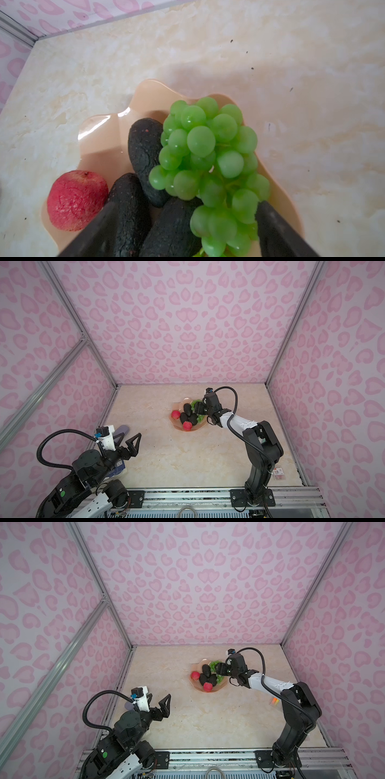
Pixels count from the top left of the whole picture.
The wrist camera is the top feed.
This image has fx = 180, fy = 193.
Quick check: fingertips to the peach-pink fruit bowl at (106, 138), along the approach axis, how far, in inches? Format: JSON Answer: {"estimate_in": 5.0}
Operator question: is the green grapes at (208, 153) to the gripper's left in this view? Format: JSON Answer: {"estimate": false}
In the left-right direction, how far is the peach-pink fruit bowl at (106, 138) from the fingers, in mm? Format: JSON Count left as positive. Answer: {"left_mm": 95}
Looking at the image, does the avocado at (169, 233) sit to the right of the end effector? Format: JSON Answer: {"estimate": false}
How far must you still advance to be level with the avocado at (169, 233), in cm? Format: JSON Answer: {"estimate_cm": 3.5}
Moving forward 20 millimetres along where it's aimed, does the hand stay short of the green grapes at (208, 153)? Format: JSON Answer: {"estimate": true}
